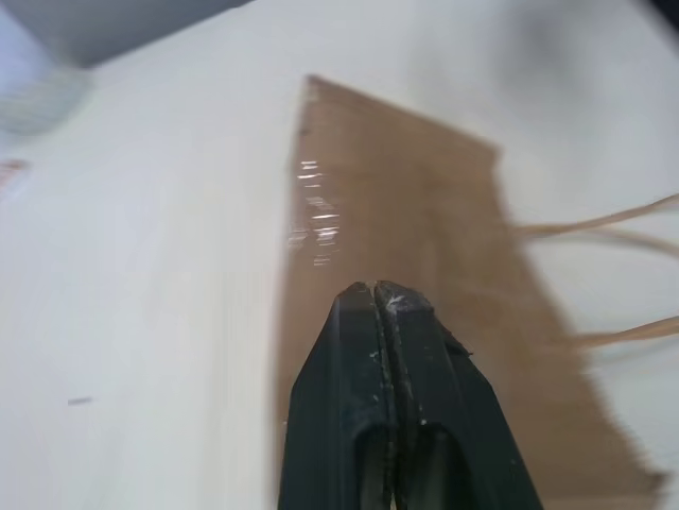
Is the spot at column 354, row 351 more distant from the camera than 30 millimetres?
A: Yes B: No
A: Yes
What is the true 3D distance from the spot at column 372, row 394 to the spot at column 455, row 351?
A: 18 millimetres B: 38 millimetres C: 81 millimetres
A: 18 millimetres
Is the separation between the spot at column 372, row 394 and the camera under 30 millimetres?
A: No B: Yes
A: No
